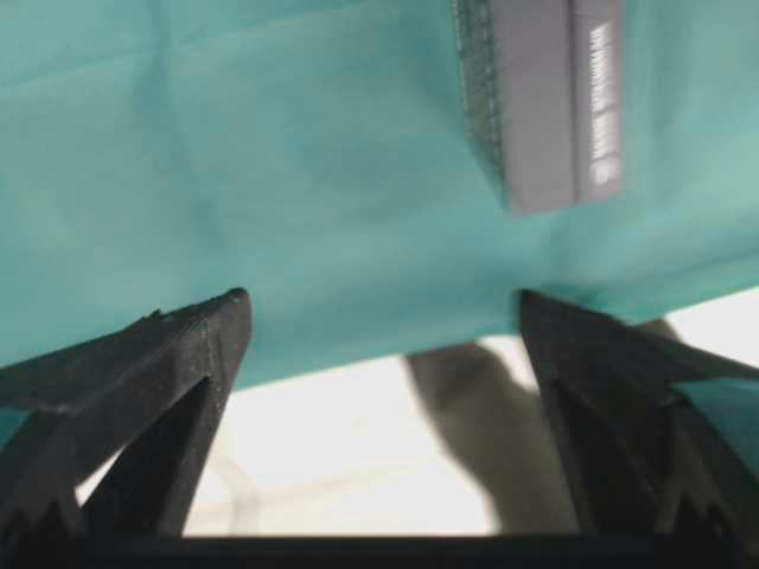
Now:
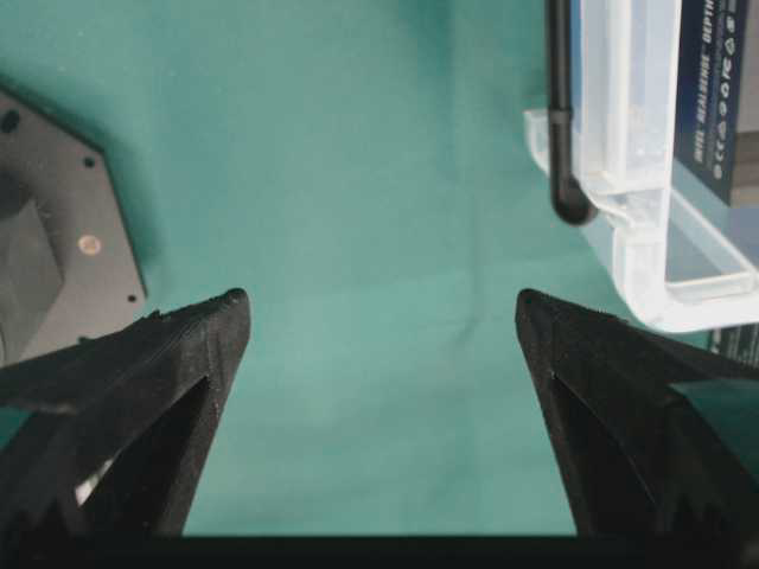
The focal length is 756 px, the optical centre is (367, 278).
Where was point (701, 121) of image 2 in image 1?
out of view
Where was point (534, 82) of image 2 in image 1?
out of view
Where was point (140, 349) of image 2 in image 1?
on the gripper
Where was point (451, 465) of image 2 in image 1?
[194, 243]
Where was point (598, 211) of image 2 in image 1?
out of view
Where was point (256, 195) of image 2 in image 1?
out of view
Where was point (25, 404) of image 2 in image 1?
on the gripper
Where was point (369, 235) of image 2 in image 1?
out of view
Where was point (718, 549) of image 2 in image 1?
on the gripper
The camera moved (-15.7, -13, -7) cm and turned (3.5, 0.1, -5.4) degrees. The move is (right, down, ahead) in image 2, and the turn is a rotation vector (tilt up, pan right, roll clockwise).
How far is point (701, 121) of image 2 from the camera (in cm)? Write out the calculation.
Same point in image 1: out of view, so can't triangulate
Depth by eye: about 31.5 cm
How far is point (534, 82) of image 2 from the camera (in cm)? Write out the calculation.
Same point in image 1: out of view, so can't triangulate
Depth by eye: about 38.9 cm
